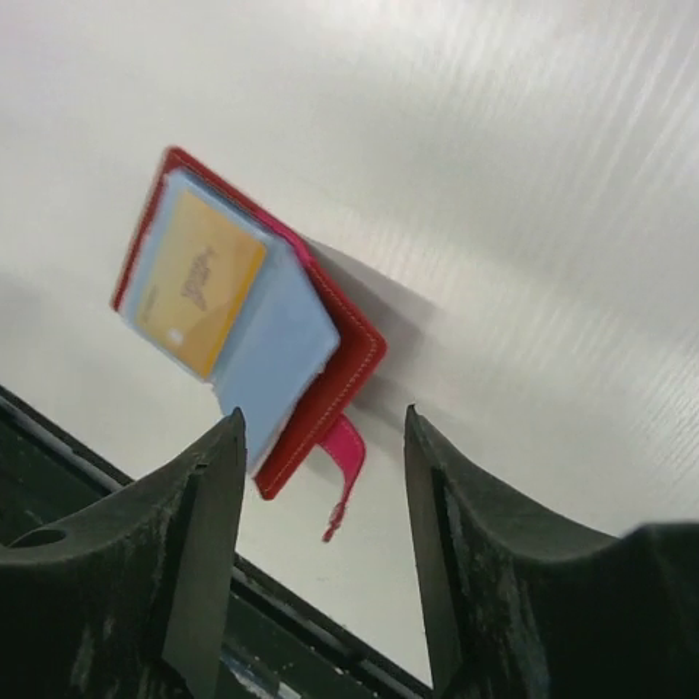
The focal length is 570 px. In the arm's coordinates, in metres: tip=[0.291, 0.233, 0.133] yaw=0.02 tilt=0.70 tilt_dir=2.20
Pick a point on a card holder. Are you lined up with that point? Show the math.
Card holder: at (319, 423)
Where the gripper would land if lowered straight down: (450, 321)
Error right in the picture ≈ -0.048 m
Error up in the picture ≈ -0.043 m
Picture right, in the arm's axes = (cos(yaw), sin(yaw)) = (cos(0.02), sin(0.02)) = (1.000, 0.020)
Picture up, in the arm's axes = (-sin(yaw), cos(yaw)) = (-0.020, 1.000)
Move = error right × picture right + error up × picture up = -0.048 × (1.000, 0.020) + (-0.043) × (-0.020, 1.000) = (-0.047, -0.044) m
New position = tip + move = (0.291, 0.233) + (-0.047, -0.044) = (0.244, 0.189) m
Distance to move = √((-0.047)² + (-0.044)²) = 0.064 m
Lined up (within 0.02 m)? 0.064 ≥ 0.02, so no
